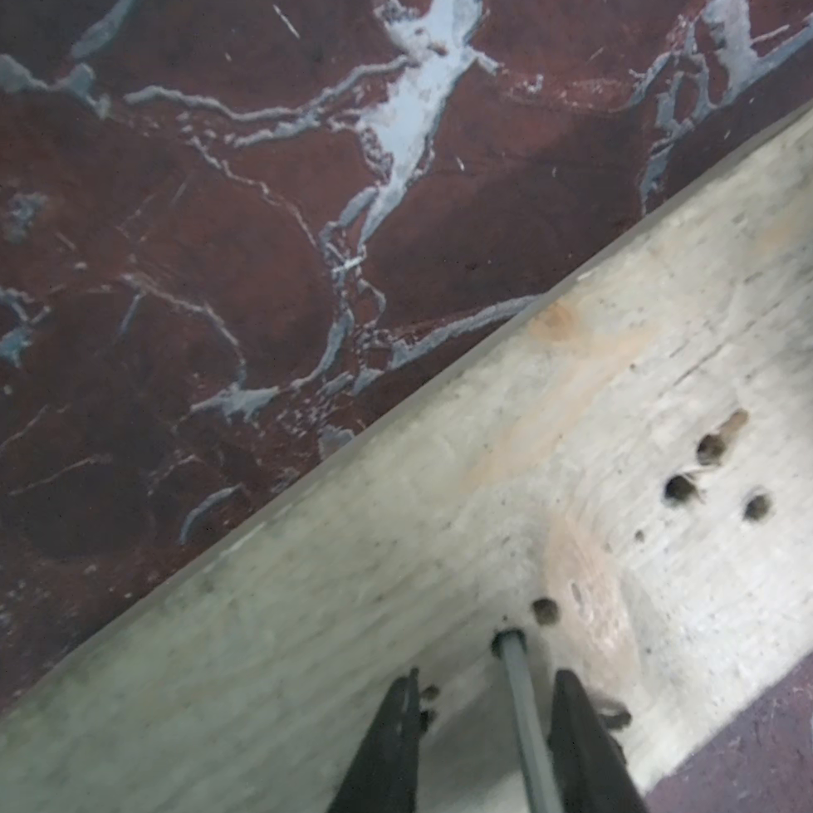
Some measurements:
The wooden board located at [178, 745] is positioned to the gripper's left.
